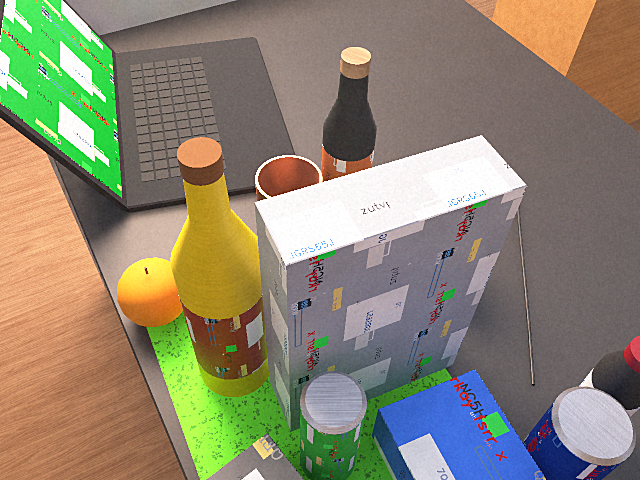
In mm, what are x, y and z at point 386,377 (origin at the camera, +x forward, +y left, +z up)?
(592, -65, -135)

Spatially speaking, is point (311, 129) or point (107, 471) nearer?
point (311, 129)

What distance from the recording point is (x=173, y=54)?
3.189 feet

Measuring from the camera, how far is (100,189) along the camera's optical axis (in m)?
0.728

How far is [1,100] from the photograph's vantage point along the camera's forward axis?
2.041 feet

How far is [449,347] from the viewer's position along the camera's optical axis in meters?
0.602

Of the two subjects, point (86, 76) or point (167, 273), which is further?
point (86, 76)

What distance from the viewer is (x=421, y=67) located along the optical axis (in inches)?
38.89

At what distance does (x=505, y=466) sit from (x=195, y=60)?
746mm

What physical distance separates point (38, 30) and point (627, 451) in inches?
31.25

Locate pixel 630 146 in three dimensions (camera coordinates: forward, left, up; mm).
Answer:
(879, -452, 136)

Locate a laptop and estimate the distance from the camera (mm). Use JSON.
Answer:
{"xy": [134, 104], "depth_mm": 889}

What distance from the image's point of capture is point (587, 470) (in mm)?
478

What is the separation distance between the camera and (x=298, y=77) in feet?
3.156

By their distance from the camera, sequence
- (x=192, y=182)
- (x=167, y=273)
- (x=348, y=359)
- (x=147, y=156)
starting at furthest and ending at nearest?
1. (x=147, y=156)
2. (x=167, y=273)
3. (x=348, y=359)
4. (x=192, y=182)

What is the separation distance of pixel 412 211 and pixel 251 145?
0.470m

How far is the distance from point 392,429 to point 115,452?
35.48 inches

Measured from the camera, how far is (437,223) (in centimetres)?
42.0
